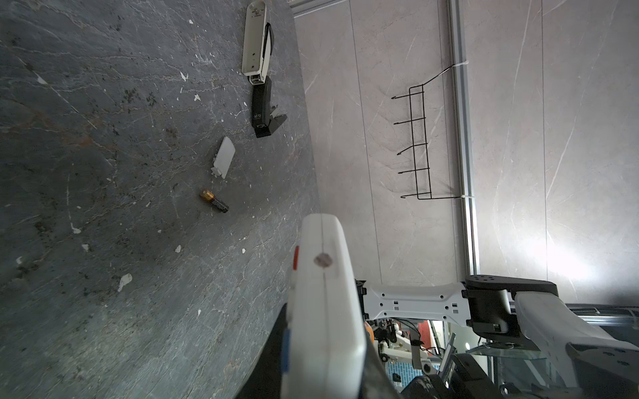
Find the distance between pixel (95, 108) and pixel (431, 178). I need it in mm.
roughly 786 mm
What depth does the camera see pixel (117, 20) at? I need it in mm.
roughly 195 mm
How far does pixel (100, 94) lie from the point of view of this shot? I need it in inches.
roughly 7.0 in
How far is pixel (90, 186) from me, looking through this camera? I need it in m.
roughly 0.165 m
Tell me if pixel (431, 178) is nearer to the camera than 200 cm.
yes
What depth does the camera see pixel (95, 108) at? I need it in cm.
roughly 17.3 cm
